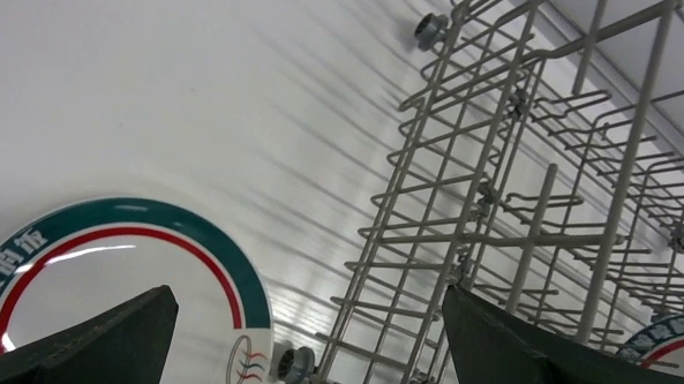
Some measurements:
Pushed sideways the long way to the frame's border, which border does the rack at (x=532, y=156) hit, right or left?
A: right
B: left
B: left
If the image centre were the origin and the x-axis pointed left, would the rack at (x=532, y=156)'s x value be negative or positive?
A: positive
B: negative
B: negative
